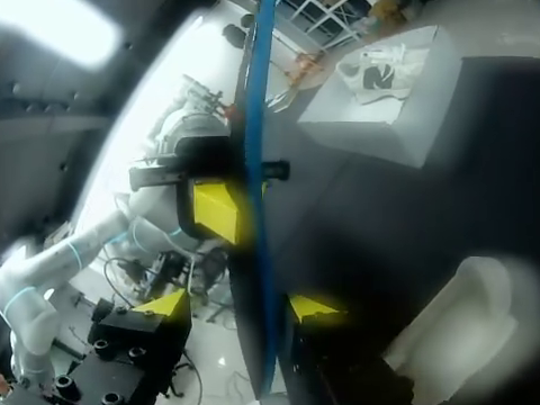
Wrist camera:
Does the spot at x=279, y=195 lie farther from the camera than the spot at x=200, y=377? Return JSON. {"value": false}
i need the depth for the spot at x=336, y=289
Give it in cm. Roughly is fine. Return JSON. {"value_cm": 35}
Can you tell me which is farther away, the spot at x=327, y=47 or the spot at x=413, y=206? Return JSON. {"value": "spot at x=327, y=47"}
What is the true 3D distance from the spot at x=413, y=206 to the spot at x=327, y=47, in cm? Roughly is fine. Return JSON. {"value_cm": 518}
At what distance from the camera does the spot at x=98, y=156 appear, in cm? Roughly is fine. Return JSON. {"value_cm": 350}
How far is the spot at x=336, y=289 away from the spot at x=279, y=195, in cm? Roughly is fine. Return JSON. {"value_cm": 42}
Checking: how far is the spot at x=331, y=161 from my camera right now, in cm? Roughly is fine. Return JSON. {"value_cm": 58}
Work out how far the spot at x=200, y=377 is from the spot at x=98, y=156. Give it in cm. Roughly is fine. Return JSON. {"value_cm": 400}
